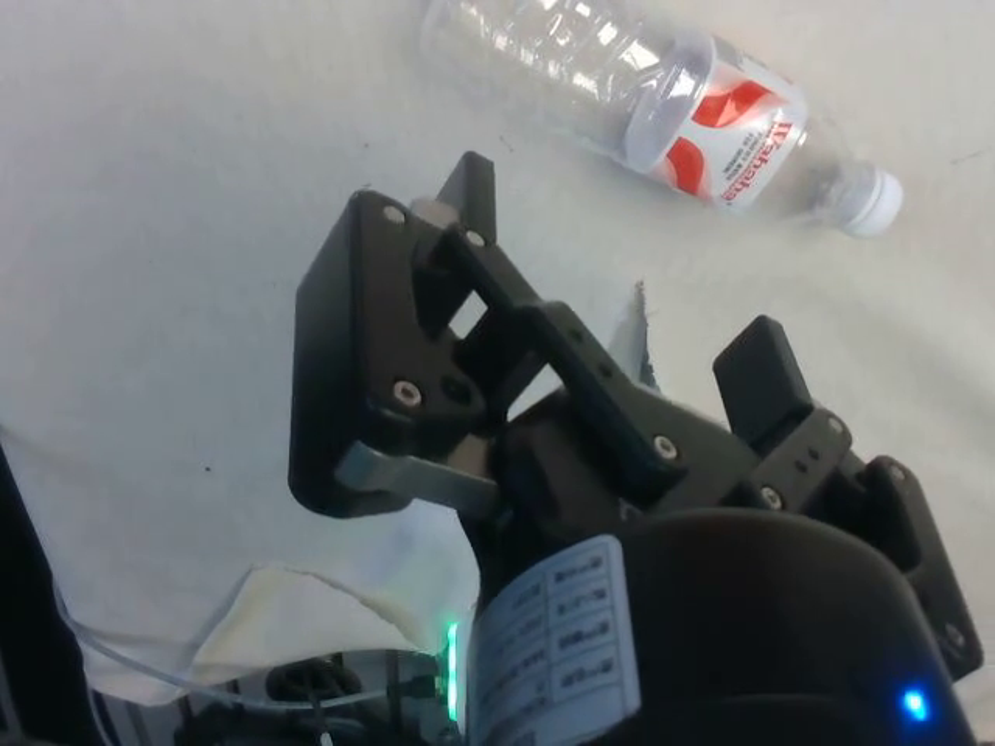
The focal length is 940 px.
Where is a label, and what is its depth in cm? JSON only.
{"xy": [748, 123], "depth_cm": 39.0}
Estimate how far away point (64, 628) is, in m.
0.677
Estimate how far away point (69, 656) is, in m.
0.705
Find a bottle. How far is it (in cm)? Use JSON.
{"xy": [661, 97], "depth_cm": 39.1}
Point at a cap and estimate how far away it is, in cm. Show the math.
Pixel: (879, 205)
Edge pixels: (860, 198), (894, 219)
Size in the image = √((894 − 860)² + (219 − 198)²) = 40 px
Real size ≈ 1.9 cm
Distance from the camera = focal length × real size ÷ size in the image = 940 × 1.9 ÷ 40 = 44.6 cm
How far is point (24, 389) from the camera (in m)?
0.543
